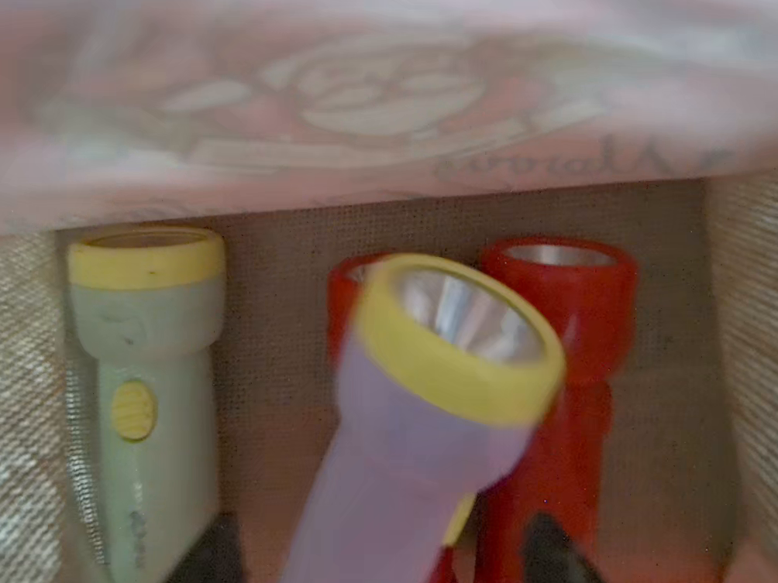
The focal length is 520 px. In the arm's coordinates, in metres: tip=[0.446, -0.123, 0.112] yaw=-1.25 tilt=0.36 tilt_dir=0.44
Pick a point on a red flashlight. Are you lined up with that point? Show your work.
Red flashlight: pixel (572, 276)
Going straight down, the gripper lands at: (391, 357)
Gap right in the image ≈ 0.051 m
Gap up in the image ≈ 0.034 m
Image right, in the arm's axes = (cos(yaw), sin(yaw)) = (cos(-1.25), sin(-1.25)) = (0.315, -0.949)
Image up, in the arm's axes = (-sin(yaw), cos(yaw)) = (0.949, 0.315)
Move = gap right × image right + gap up × image up = 0.051 × (0.315, -0.949) + 0.034 × (0.949, 0.315) = (0.048, -0.038) m
New position = tip + move = (0.446, -0.123) + (0.048, -0.038) = (0.494, -0.161) m
Length of the move = √(0.048² + (-0.038)²) = 0.061 m
Lined up (within 0.02 m)? 0.061 ≥ 0.02, so no
